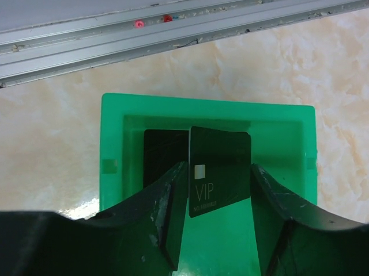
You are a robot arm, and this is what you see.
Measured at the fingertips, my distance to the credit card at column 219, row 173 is 0.1 inches.
